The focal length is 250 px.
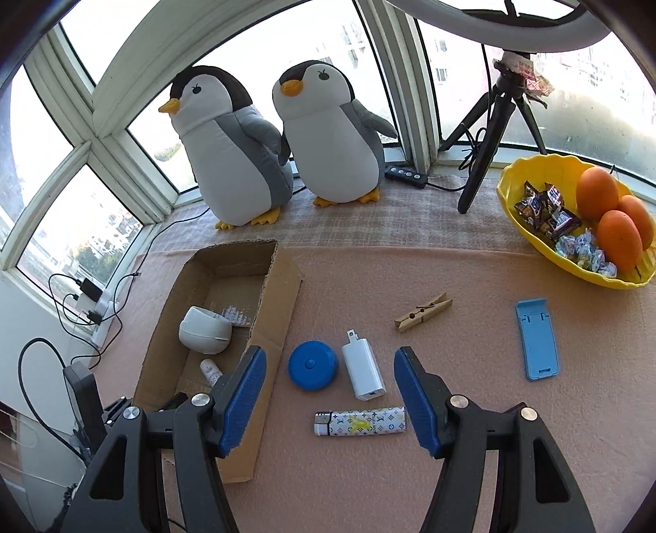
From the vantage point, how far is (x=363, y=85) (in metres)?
0.289

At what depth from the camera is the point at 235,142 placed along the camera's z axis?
1.016 ft

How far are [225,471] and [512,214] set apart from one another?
38.0 centimetres

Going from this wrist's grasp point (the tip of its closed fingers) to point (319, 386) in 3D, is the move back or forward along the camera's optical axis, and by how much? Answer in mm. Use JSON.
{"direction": "forward", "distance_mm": 94}

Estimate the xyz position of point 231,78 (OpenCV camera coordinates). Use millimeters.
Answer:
(-144, -305, 260)

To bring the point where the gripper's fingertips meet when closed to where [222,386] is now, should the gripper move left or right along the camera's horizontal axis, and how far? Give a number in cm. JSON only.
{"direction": "left", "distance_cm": 4.3}

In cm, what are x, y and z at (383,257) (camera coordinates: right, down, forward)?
(6.3, -3.1, 28.8)

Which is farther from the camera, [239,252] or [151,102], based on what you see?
[151,102]

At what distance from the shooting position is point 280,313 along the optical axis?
0.259m

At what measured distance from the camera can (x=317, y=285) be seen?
30.0cm

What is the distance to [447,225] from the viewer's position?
0.284 metres

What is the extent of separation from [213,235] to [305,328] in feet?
1.016

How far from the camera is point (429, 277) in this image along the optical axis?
0.835 ft

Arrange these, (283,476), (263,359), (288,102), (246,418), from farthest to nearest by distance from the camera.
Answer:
(288,102) > (283,476) > (263,359) > (246,418)

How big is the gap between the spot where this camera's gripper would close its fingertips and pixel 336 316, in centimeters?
14.0

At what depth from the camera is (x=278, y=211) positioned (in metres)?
0.410

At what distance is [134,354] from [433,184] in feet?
1.941

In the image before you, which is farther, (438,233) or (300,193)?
(300,193)

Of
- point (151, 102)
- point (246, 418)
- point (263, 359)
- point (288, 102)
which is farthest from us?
point (151, 102)

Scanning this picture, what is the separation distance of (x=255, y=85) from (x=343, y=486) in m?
0.547

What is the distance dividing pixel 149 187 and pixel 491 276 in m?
0.812

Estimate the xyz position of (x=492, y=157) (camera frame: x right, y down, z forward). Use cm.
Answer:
(18.8, -14.7, 22.1)

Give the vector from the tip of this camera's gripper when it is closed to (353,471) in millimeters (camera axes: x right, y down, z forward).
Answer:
(20, 127, 48)

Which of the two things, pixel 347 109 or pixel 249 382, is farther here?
pixel 347 109

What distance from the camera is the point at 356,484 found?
0.557ft

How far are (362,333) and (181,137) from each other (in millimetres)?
396

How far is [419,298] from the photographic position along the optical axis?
0.808 ft
